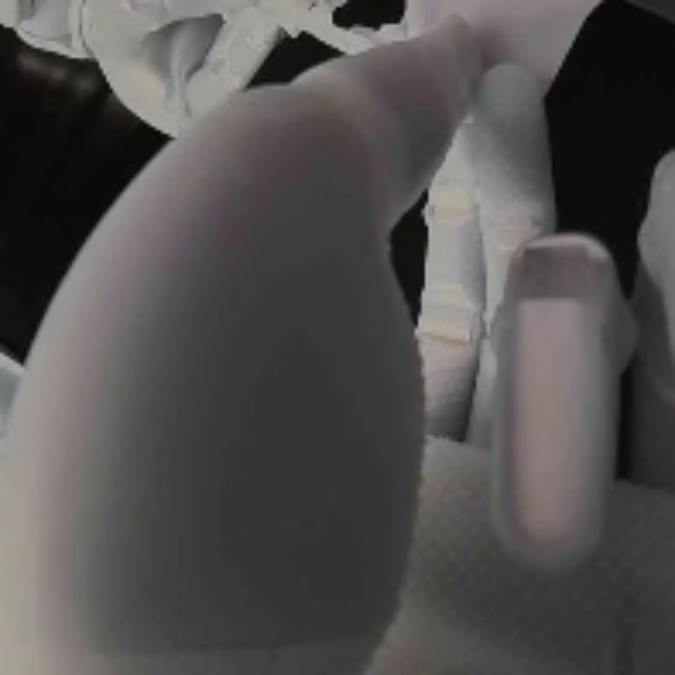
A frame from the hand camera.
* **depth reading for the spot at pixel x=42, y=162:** 1.050 m.
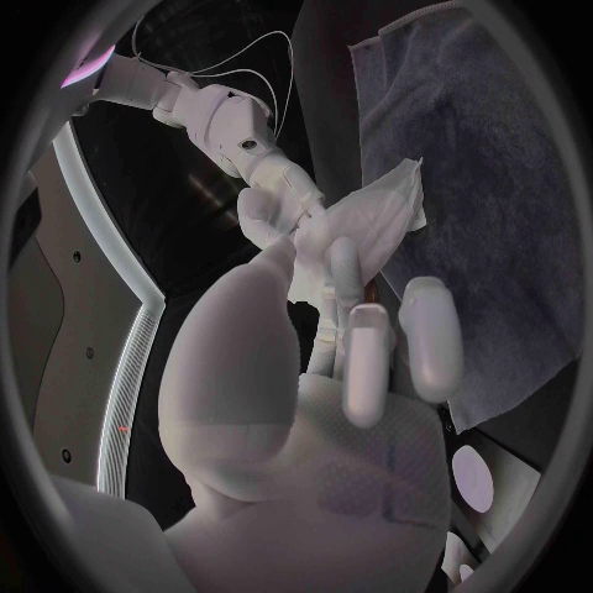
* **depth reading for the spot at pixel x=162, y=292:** 1.278 m.
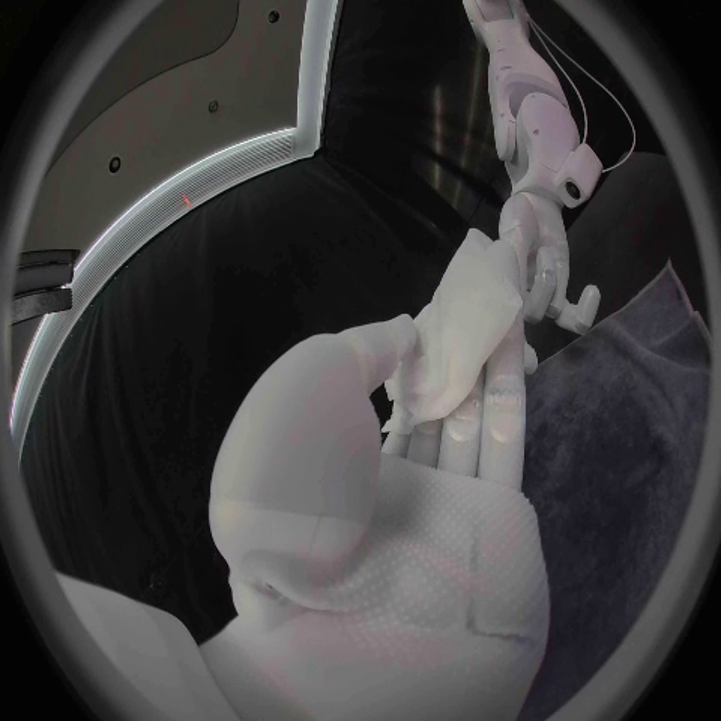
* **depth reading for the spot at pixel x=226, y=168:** 0.853 m.
